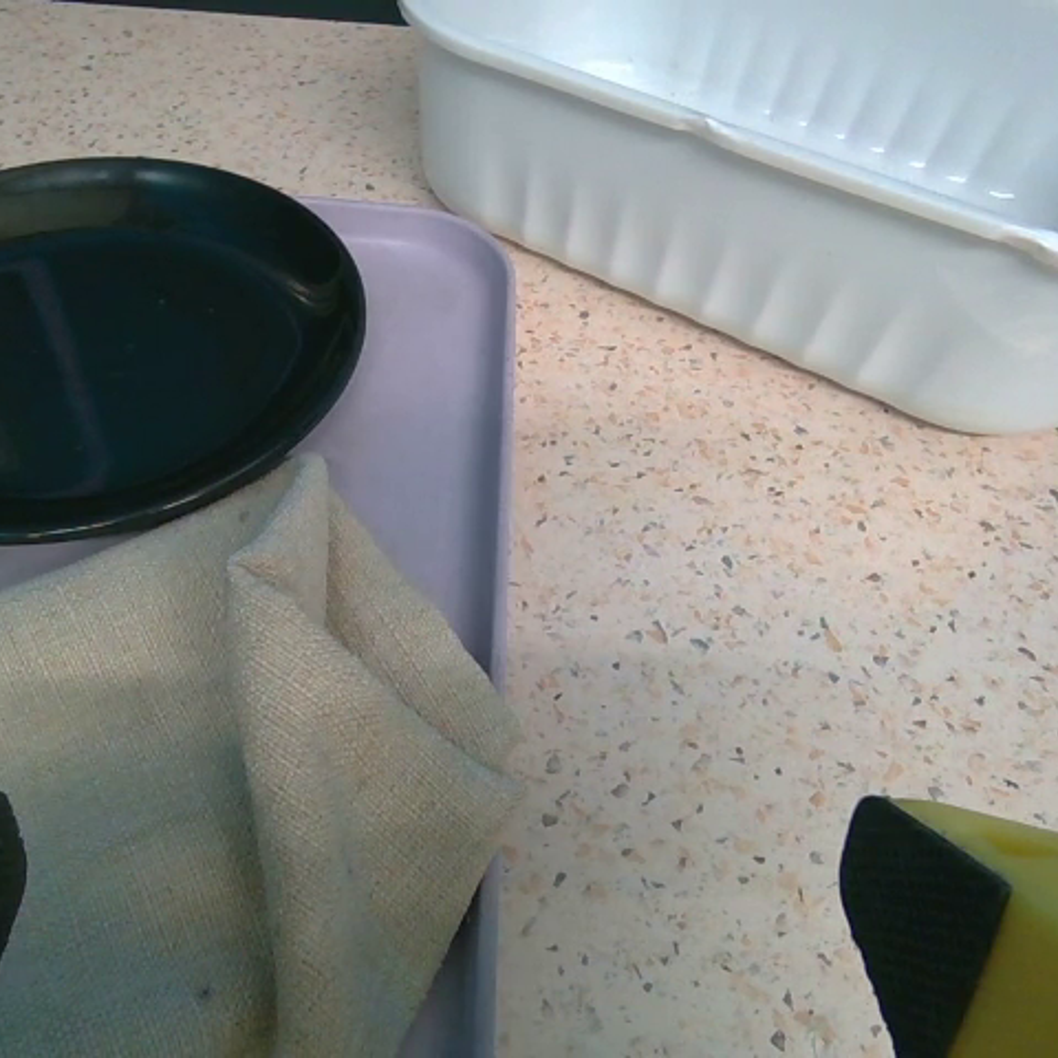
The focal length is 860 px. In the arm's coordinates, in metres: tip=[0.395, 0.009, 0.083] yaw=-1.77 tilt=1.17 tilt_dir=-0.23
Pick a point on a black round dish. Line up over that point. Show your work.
Black round dish: pixel (67, 331)
Spot straight below the gripper: (408, 965)
Gap right in the picture ≈ -0.095 m
Gap up in the picture ≈ 0.153 m
Picture right, in the arm's axes = (cos(yaw), sin(yaw)) = (cos(-1.77), sin(-1.77)) = (-0.198, -0.980)
Picture up, in the arm's axes = (-sin(yaw), cos(yaw)) = (0.980, -0.198)
Move = gap right * picture right + gap up * picture up = -0.095 * (-0.198, -0.980) + 0.153 * (0.980, -0.198) = (0.169, 0.063) m
Goal = tip + move = (0.395, 0.009) + (0.169, 0.063) = (0.564, 0.072) m
Length of the move = sqrt(0.169^2 + 0.063^2) = 0.180 m
Lined up already (within 0.02 m)? 0.180 >= 0.02, so no
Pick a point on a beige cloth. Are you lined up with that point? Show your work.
Beige cloth: pixel (155, 750)
Spot straight below the gripper: (408, 965)
Gap right in the picture ≈ -0.044 m
Gap up in the picture ≈ 0.031 m
Picture right, in the arm's axes = (cos(yaw), sin(yaw)) = (cos(-1.77), sin(-1.77)) = (-0.198, -0.980)
Picture up, in the arm's axes = (-sin(yaw), cos(yaw)) = (0.980, -0.198)
Move = gap right * picture right + gap up * picture up = -0.044 * (-0.198, -0.980) + 0.031 * (0.980, -0.198) = (0.039, 0.037) m
Goal = tip + move = (0.395, 0.009) + (0.039, 0.037) = (0.434, 0.046) m
Length of the move = sqrt(0.039^2 + 0.037^2) = 0.054 m
Lined up (within 0.02 m)? 0.054 >= 0.02, so no
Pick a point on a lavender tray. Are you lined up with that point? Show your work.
Lavender tray: pixel (452, 375)
Spot straight below the gripper: (408, 965)
Gap right in the picture ≈ 0.011 m
Gap up in the picture ≈ 0.154 m
Picture right, in the arm's axes = (cos(yaw), sin(yaw)) = (cos(-1.77), sin(-1.77)) = (-0.198, -0.980)
Picture up, in the arm's axes = (-sin(yaw), cos(yaw)) = (0.980, -0.198)
Move = gap right * picture right + gap up * picture up = 0.011 * (-0.198, -0.980) + 0.154 * (0.980, -0.198) = (0.149, -0.041) m
Goal = tip + move = (0.395, 0.009) + (0.149, -0.041) = (0.544, -0.032) m
Length of the move = sqrt(0.149^2 + (-0.041)^2) = 0.155 m
Lined up (within 0.02 m)? 0.155 >= 0.02, so no
